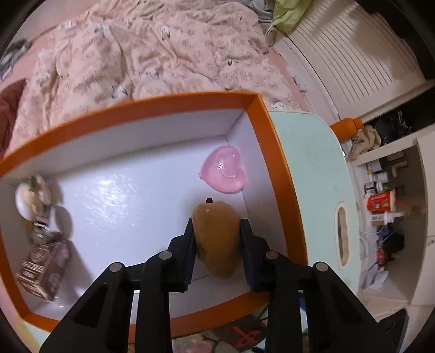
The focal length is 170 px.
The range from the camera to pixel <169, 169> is fourteen centimetres.
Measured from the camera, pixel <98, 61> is twenty-two centimetres away.
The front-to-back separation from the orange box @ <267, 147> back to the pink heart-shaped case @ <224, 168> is four centimetres.
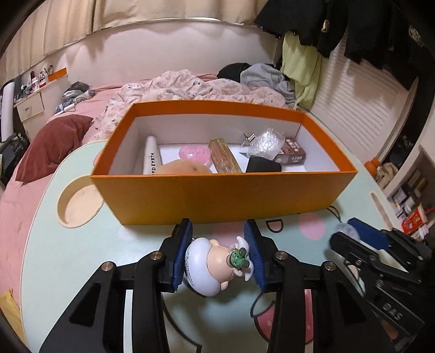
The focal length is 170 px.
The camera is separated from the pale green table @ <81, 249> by eleven centimetres.
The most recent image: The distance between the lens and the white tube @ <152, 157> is eighteen centimetres.
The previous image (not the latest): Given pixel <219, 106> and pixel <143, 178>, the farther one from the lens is pixel <143, 178>.
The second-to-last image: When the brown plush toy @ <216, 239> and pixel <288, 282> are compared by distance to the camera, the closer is pixel <288, 282>.
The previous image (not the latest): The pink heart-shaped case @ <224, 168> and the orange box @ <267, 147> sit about five centimetres from each other.
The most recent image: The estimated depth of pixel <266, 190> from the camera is twelve centimetres.
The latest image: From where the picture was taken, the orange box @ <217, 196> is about twelve centimetres away.
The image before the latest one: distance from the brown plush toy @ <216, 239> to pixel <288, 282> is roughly six centimetres
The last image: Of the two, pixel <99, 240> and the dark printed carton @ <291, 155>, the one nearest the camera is pixel <99, 240>.
